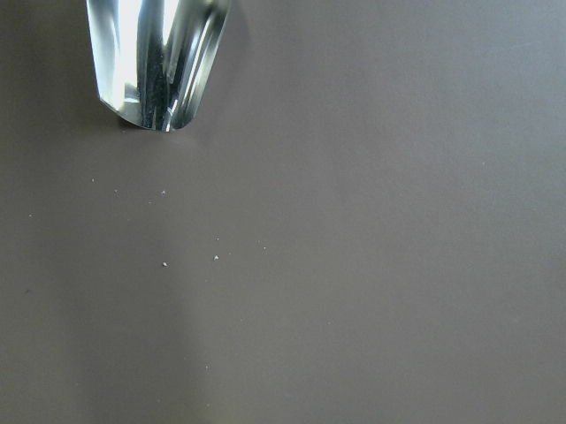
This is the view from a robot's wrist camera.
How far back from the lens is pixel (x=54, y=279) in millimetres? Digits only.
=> 313
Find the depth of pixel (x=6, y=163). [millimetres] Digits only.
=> 306
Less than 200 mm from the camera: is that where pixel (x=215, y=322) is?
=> No
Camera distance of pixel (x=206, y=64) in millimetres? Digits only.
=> 287
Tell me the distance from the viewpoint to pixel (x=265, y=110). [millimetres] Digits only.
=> 312
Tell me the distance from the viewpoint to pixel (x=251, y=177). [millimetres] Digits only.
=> 315
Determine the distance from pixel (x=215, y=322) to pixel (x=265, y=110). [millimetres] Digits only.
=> 170
